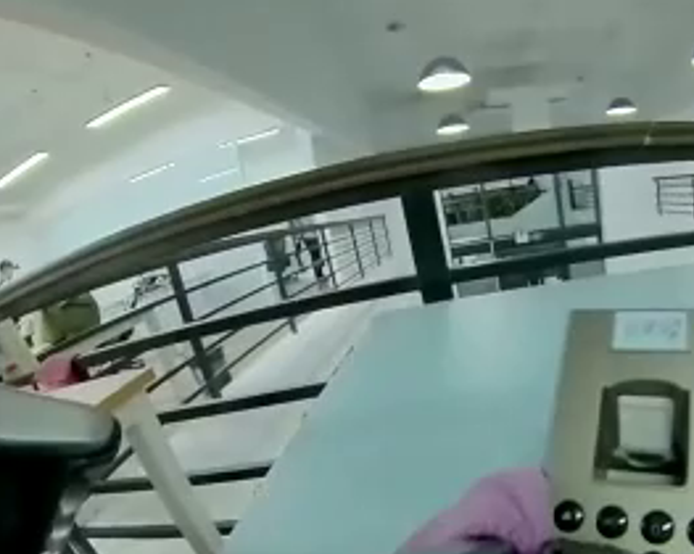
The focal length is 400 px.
How far is the surface at (645, 404) from me, looking through this camera? (in cm) Answer: Roughly 9.7 centimeters from the viewpoint.
distance from camera to the surface at (647, 80)? (in cm) Answer: That's 442.1 centimeters.
From this vantage point, how far off is the surface at (439, 175)? (in cm) Answer: Depth: 70.7 centimeters.
Can you tell how far the surface at (621, 507) is from the camera? (in cm) Answer: Approximately 8.1 centimeters.
